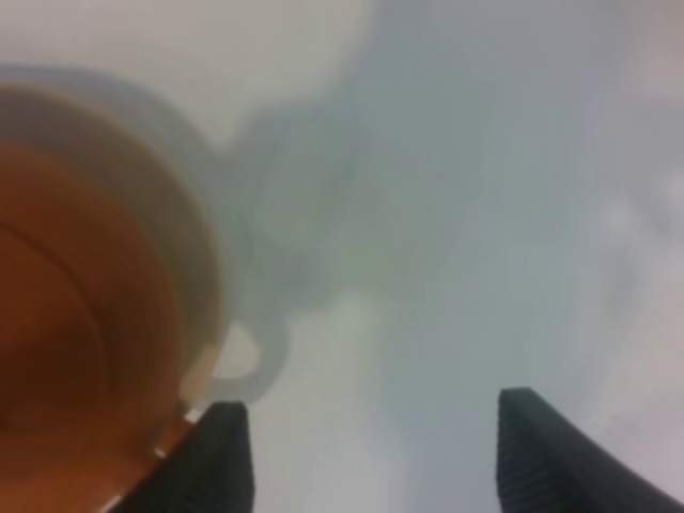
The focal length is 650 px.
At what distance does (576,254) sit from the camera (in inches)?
8.80

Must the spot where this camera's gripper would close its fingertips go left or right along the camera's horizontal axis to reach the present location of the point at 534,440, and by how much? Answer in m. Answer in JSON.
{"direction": "right", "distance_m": 0.025}

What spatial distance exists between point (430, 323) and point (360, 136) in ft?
0.213

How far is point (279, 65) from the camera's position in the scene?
18.1 centimetres

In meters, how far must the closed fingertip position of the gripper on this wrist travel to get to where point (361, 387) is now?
0.090

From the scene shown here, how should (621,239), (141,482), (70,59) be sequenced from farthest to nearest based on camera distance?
(621,239), (70,59), (141,482)

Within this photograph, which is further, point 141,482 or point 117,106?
point 117,106

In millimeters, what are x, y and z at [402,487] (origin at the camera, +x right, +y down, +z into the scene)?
(20, 78, 222)

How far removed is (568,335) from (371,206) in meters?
0.088

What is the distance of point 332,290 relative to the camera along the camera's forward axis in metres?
0.199

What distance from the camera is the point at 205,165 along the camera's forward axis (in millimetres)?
180

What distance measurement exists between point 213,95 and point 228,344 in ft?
0.233

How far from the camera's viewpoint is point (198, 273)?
18.3cm

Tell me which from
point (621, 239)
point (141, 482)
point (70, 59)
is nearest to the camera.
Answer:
point (141, 482)

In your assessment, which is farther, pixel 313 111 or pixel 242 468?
pixel 313 111

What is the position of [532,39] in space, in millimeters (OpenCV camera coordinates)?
(58, -67, 201)

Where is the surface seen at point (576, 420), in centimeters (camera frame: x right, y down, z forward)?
(8.4, 5.8, 23.7)

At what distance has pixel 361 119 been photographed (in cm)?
19.2

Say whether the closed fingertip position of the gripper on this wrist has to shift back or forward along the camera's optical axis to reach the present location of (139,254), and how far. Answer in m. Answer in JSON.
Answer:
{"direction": "forward", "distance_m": 0.052}

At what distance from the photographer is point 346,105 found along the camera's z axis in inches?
7.46

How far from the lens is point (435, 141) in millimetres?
200

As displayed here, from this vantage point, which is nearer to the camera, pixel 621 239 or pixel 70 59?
pixel 70 59

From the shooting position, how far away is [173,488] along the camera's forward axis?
0.087 meters

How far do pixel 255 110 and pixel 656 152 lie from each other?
138 mm

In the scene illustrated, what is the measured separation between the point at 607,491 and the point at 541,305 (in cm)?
14.7

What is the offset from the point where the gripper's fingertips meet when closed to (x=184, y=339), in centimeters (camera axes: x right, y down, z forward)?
(-4.6, -0.8, 6.0)
